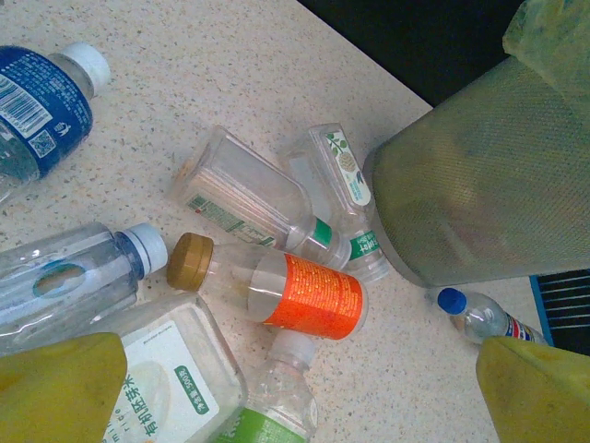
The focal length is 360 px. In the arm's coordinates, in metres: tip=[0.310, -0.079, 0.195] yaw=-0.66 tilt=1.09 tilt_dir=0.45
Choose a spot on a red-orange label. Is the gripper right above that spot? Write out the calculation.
Red-orange label: at (320, 305)
Spot straight below the gripper: (136, 370)
Offset right in the picture ≈ 0.123 m
Offset up in the picture ≈ 0.052 m
Picture right, in the arm's axes = (cos(yaw), sin(yaw)) = (cos(-0.66), sin(-0.66)) = (0.790, -0.613)
Picture up, in the arm's axes = (-sin(yaw), cos(yaw)) = (0.613, 0.790)
Move = offset right × picture right + offset up × picture up = 0.123 × (0.790, -0.613) + 0.052 × (0.613, 0.790) = (0.129, -0.034) m
New position = tip + move = (0.310, -0.079) + (0.129, -0.034) = (0.439, -0.113) m
Distance to move = √(0.129² + (-0.034)²) = 0.133 m
Lined up (within 0.02 m)? 0.133 ≥ 0.02, so no
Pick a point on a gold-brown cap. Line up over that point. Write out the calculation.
Gold-brown cap: at (189, 262)
Spot straight below the gripper: (136, 370)
Offset right in the picture ≈ 0.024 m
Offset up in the picture ≈ 0.068 m
Picture right, in the arm's axes = (cos(yaw), sin(yaw)) = (cos(-0.66), sin(-0.66)) = (0.790, -0.613)
Picture up, in the arm's axes = (-sin(yaw), cos(yaw)) = (0.613, 0.790)
Move = offset right × picture right + offset up × picture up = 0.024 × (0.790, -0.613) + 0.068 × (0.613, 0.790) = (0.061, 0.039) m
New position = tip + move = (0.310, -0.079) + (0.061, 0.039) = (0.371, -0.040) m
Distance to move = √(0.061² + 0.039²) = 0.072 m
Already lined up (within 0.02 m)? 0.072 ≥ 0.02, so no
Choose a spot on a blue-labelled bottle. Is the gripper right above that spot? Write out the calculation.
Blue-labelled bottle: at (64, 281)
Spot straight below the gripper: (136, 370)
Offset right in the picture ≈ -0.042 m
Offset up in the picture ≈ 0.042 m
Picture right, in the arm's axes = (cos(yaw), sin(yaw)) = (cos(-0.66), sin(-0.66)) = (0.790, -0.613)
Picture up, in the arm's axes = (-sin(yaw), cos(yaw)) = (0.613, 0.790)
Move = offset right × picture right + offset up × picture up = -0.042 × (0.790, -0.613) + 0.042 × (0.613, 0.790) = (-0.007, 0.059) m
New position = tip + move = (0.310, -0.079) + (-0.007, 0.059) = (0.303, -0.020) m
Distance to move = √((-0.007)² + 0.059²) = 0.059 m
Lined up (within 0.02 m)? 0.059 ≥ 0.02, so no
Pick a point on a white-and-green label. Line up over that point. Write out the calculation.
White-and-green label: at (357, 188)
Spot straight below the gripper: (136, 370)
Offset right in the picture ≈ 0.172 m
Offset up in the picture ≈ 0.170 m
Picture right, in the arm's axes = (cos(yaw), sin(yaw)) = (cos(-0.66), sin(-0.66)) = (0.790, -0.613)
Picture up, in the arm's axes = (-sin(yaw), cos(yaw)) = (0.613, 0.790)
Move = offset right × picture right + offset up × picture up = 0.172 × (0.790, -0.613) + 0.170 × (0.613, 0.790) = (0.240, 0.029) m
New position = tip + move = (0.310, -0.079) + (0.240, 0.029) = (0.550, -0.050) m
Distance to move = √(0.240² + 0.029²) = 0.242 m
Already lined up (within 0.02 m)? 0.242 ≥ 0.02, so no
